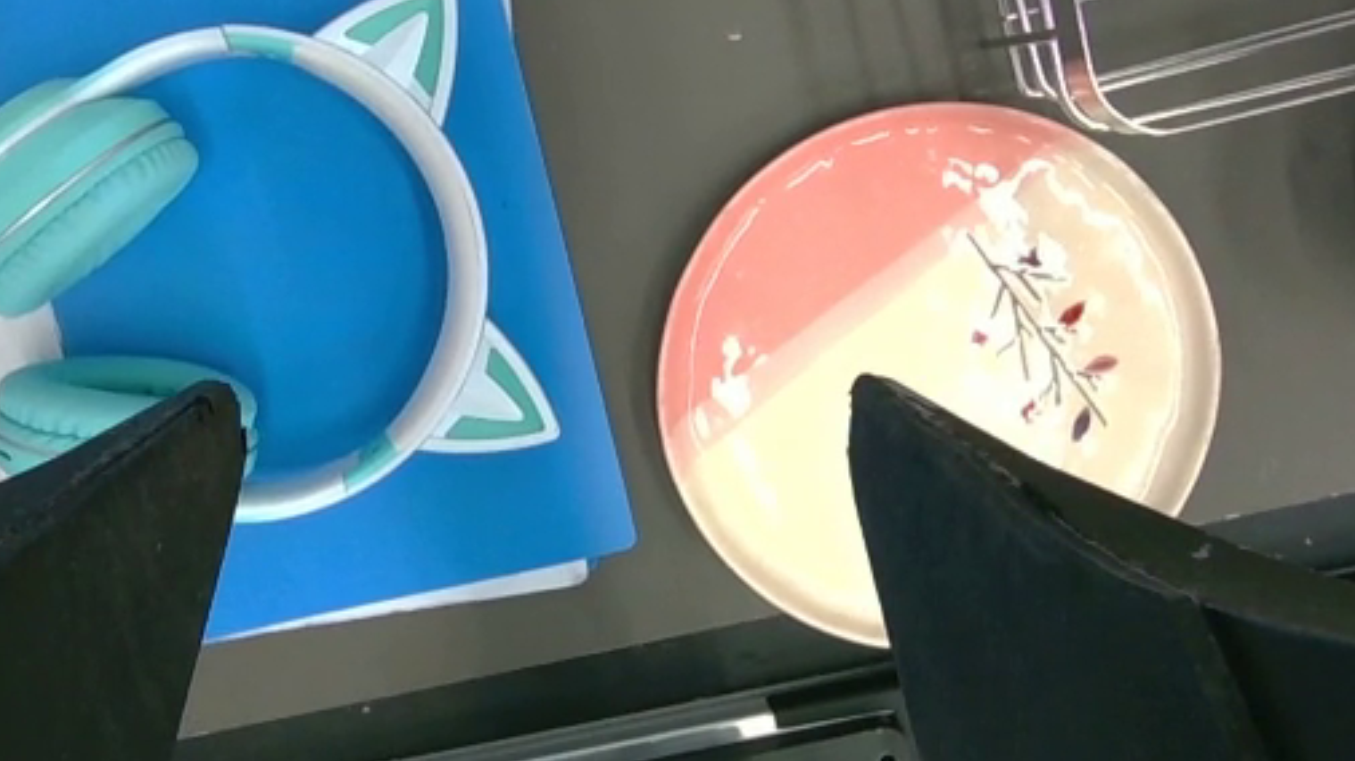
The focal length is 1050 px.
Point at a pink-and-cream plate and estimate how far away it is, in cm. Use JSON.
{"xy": [962, 253], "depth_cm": 39.1}
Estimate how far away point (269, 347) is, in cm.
40.5
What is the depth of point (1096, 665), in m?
0.080
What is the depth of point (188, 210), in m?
0.400
